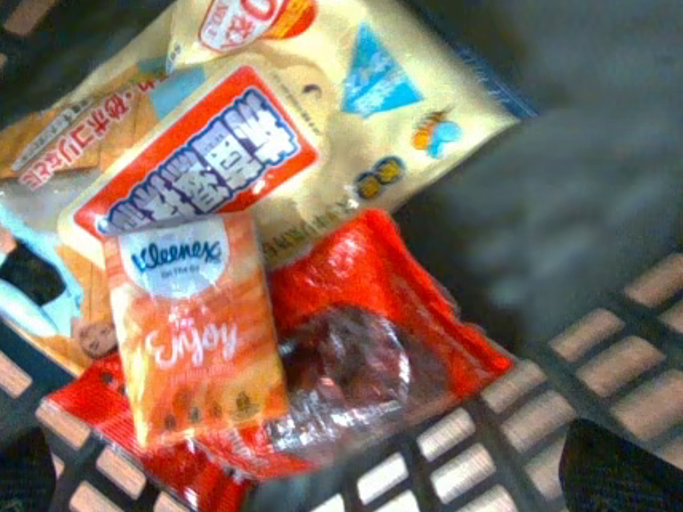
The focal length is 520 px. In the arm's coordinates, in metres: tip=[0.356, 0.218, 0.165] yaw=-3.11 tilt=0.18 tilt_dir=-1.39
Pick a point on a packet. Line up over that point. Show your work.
Packet: at (187, 281)
Going straight down, the gripper lands at: (316, 288)
Offset right in the image ~ -0.044 m
Offset up in the image ~ 0.005 m
Image right, in the arm's axes = (cos(yaw), sin(yaw)) = (cos(-3.11), sin(-3.11)) = (-1.000, -0.032)
Image up, in the arm's axes = (-sin(yaw), cos(yaw)) = (0.032, -1.000)
Move = offset right * image right + offset up * image up = -0.044 * (-1.000, -0.032) + 0.005 * (0.032, -1.000) = (0.044, -0.004) m
New position = tip + move = (0.356, 0.218) + (0.044, -0.004) = (0.400, 0.214) m
Length of the move = sqrt(0.044**2 + (-0.004)**2) = 0.044 m
Lined up before moving (within 0.02 m)? 0.044 >= 0.02, so no
